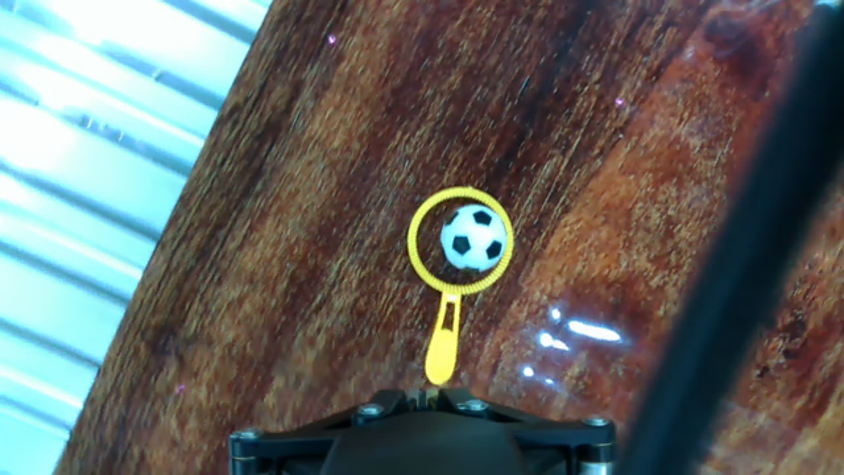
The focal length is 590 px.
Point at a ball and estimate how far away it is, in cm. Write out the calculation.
Location: (472, 236)
Endpoints: (441, 238), (507, 238)
Span in the image = 507 - 441 = 66 px
True span ≈ 3.5 cm
Depth = focal length × true span / span in the image = 590 × 3.5 / 66 = 31.3 cm
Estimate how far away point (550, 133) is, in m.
0.340
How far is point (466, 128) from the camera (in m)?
0.337
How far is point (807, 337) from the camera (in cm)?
35.6
